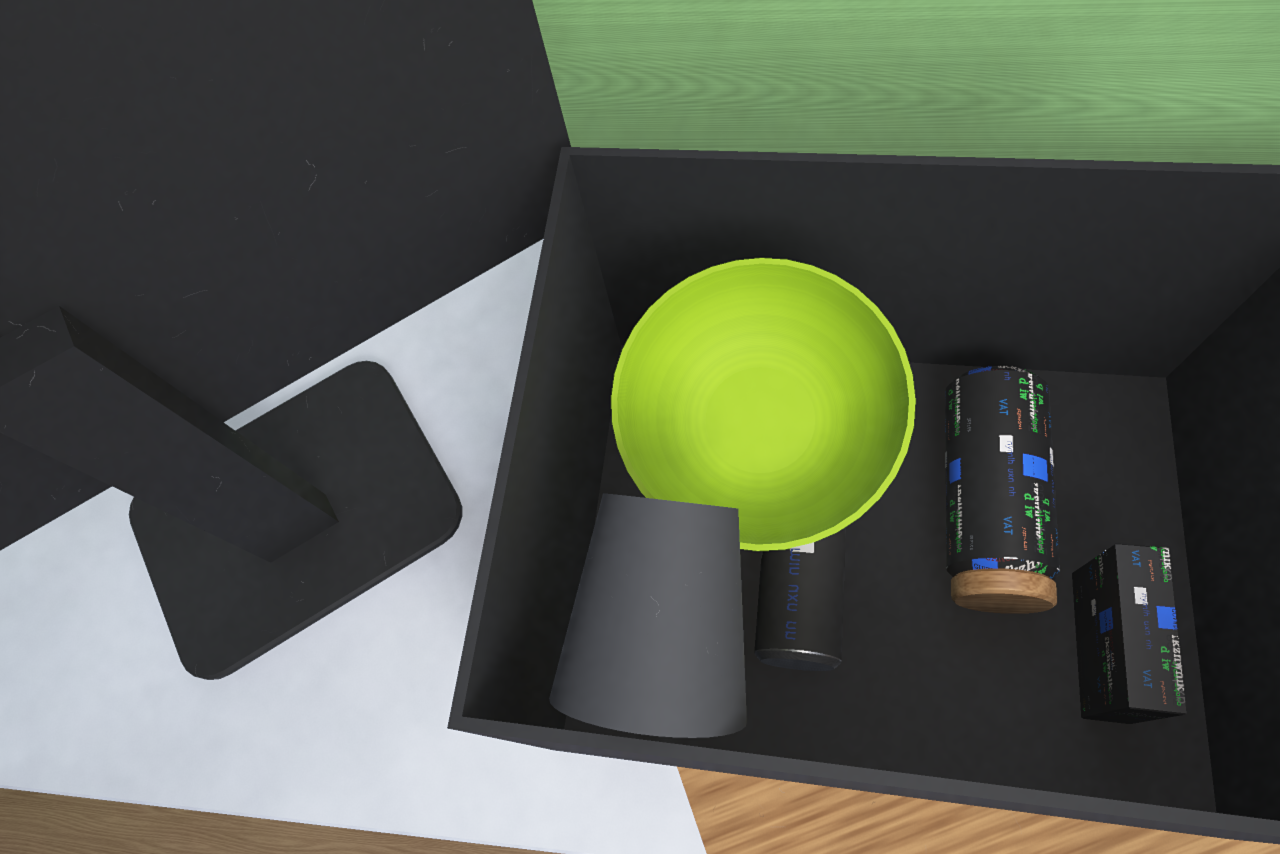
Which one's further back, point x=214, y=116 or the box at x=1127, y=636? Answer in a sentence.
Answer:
The box at x=1127, y=636 is further.
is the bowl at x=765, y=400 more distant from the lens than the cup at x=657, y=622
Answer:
Yes.
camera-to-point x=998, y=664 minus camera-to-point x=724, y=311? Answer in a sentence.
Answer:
It's 76 millimetres farther away.
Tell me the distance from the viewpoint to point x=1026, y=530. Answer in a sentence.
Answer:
I'd estimate 511 millimetres.
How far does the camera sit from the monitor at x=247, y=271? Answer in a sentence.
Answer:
The camera is 431 millimetres from the monitor at x=247, y=271.
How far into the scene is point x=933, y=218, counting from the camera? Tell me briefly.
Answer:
Roughly 475 millimetres.
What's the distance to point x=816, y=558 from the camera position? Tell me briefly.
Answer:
Somewhere near 530 millimetres.
